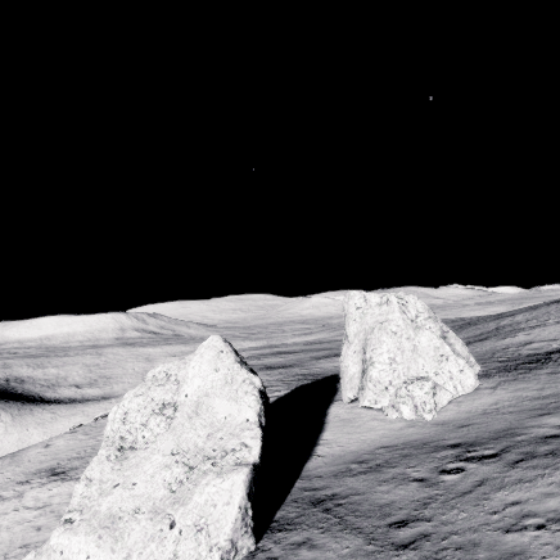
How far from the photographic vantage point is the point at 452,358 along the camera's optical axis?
1932 centimetres

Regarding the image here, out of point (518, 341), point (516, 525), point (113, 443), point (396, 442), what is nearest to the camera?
point (516, 525)

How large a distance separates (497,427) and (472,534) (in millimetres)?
6533

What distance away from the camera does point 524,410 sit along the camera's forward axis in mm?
15397

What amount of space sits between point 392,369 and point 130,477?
11410 millimetres

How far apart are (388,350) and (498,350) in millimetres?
16320

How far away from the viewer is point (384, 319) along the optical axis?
20.6 meters

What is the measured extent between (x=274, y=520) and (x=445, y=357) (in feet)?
35.6

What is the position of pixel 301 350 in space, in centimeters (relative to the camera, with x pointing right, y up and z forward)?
(460, -1333, 8078)

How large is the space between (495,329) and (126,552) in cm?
4337

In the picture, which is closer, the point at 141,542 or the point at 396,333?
the point at 141,542

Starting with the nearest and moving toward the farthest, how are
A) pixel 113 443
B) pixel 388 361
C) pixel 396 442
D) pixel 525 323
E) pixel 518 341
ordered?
pixel 113 443
pixel 396 442
pixel 388 361
pixel 518 341
pixel 525 323

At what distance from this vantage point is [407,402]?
1823 centimetres

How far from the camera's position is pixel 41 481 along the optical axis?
30270mm

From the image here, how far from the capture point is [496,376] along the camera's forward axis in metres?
21.5

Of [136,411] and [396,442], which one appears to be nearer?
[136,411]

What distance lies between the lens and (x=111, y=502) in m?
12.2

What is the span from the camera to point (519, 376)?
20271 millimetres

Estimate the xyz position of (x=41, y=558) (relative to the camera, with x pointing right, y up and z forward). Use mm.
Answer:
(-6405, -7562, 12980)

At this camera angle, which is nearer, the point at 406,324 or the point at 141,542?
the point at 141,542

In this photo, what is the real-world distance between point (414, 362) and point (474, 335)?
96.0 ft

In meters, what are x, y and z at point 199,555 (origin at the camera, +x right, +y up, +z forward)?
(-1.78, -6.42, 10.67)

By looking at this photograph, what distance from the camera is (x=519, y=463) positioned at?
11.2 m
